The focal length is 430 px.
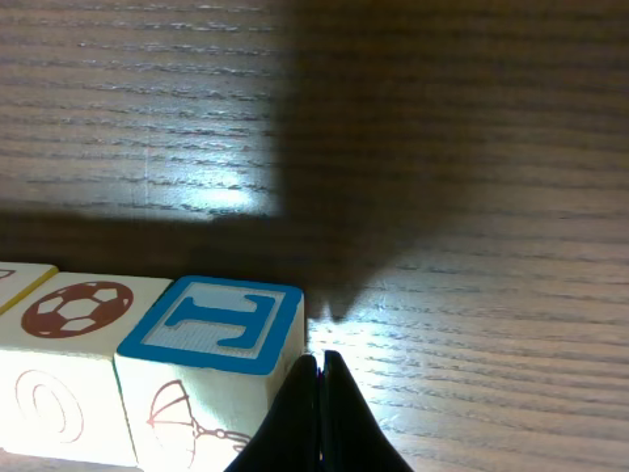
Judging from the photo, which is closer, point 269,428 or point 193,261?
point 269,428

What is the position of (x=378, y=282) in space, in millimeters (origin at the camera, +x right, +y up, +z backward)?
(15, -11, -99)

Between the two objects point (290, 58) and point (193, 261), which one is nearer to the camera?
point (290, 58)

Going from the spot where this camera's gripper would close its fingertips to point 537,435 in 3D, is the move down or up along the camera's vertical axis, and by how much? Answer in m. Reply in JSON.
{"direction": "down", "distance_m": 0.020}

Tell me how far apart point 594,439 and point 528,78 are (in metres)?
0.10

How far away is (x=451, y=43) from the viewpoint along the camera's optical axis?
76 mm

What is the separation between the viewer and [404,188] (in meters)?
0.09

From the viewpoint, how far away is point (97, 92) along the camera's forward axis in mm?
85

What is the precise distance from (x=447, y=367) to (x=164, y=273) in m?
0.07

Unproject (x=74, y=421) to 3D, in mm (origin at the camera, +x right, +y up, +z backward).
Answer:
(-51, -39, -89)

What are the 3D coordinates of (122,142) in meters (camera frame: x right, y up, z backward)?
(-0.041, 0.020, -0.090)

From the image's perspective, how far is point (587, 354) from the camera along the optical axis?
10.3 cm

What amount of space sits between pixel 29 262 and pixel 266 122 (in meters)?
0.07

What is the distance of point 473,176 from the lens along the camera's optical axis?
0.09 metres

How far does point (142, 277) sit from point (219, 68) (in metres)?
0.05

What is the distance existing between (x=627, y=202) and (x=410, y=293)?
47 mm

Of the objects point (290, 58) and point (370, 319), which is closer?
point (290, 58)

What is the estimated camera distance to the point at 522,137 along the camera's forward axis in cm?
8.2

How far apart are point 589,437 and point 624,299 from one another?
0.04m

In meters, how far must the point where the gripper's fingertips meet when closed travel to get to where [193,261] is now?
0.04

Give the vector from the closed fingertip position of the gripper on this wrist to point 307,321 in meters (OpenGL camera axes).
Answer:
(0.000, 0.013, -0.011)

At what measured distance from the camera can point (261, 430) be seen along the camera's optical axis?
0.07 m

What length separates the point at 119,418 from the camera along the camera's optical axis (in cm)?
8.7

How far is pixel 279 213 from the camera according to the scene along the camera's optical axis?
0.09 m

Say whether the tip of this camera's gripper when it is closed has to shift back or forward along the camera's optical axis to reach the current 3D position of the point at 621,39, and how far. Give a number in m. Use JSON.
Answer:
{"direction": "back", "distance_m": 0.021}
